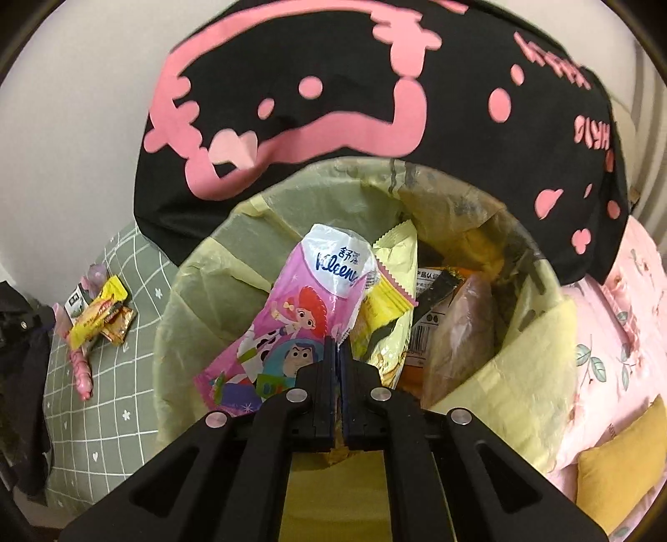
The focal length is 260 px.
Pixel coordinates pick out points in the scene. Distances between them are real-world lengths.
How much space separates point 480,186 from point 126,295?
1.598 ft

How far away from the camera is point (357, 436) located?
0.212ft

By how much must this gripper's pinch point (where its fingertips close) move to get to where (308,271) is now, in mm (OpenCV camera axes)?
(-14, -41, 6)

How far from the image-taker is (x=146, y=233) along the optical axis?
258mm

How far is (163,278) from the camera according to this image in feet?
0.881

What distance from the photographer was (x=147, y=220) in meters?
0.238

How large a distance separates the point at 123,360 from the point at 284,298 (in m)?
0.297

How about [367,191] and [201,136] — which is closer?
[367,191]

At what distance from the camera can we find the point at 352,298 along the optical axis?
0.124m

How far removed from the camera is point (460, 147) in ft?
0.715

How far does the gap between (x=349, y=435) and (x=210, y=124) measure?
26.6cm

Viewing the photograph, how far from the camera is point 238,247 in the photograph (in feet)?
0.534

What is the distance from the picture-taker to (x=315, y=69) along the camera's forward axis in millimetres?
162

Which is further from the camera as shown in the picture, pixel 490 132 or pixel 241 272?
pixel 490 132

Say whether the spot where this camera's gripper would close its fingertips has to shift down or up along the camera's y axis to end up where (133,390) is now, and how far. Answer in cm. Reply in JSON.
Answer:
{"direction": "down", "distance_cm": 10.0}

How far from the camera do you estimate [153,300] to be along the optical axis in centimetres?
27.8

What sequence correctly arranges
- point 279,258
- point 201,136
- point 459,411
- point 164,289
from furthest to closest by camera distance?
point 164,289 → point 201,136 → point 279,258 → point 459,411

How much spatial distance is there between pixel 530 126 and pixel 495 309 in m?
0.290

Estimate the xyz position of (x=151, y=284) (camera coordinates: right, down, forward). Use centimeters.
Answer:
(-23.7, 0.7, 27.4)

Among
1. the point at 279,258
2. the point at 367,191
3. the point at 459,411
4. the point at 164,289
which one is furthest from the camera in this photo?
the point at 164,289

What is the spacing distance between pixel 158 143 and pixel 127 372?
0.279 m

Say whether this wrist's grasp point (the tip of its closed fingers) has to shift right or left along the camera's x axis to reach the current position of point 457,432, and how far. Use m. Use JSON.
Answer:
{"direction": "right", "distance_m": 0.033}

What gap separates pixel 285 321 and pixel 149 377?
0.240 m

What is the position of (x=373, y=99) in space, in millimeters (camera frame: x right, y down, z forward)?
(34, -153, 179)

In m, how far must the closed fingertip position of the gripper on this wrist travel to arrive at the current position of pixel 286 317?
0.031

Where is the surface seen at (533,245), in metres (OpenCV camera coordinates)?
(0.095, -0.016, 0.095)

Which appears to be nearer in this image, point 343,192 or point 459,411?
point 459,411
